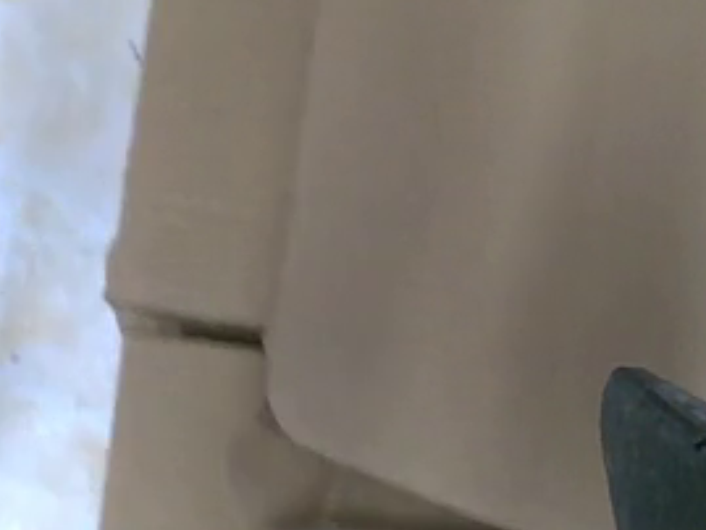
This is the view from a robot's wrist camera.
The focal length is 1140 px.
<question>Calculate the distance from the spot at [182, 266] to the spot at [688, 518]. Give it in centimetres. Answer in a sentence.</question>
<answer>I get 14.4cm.</answer>
<question>Calculate the distance from the spot at [82, 255] to the spot at [387, 48]. Give it in centimetres. Answer in a sentence.</question>
<answer>I get 10.5cm.</answer>
<question>Calculate the distance from the spot at [565, 489] to the spot at [192, 460]. Give it in centimetres. Answer in a sentence.</question>
<answer>I get 7.7cm.</answer>
<question>What's the camera depth reading for the spot at [182, 266]? Give it in centimetres. Tell me briefly.</question>
<answer>Depth: 24.2cm.</answer>
<question>Report the depth value at the spot at [82, 255]. Give it in centimetres. Answer in a sentence.</question>
<answer>I'd say 28.8cm.</answer>
<question>Is the spot at [688, 518] located more distant from the camera compared to the spot at [565, 489]?</question>
<answer>no</answer>
<question>In this photo, does the spot at [439, 486] lie less than 35cm from the point the shot was taken from?</question>
<answer>yes</answer>
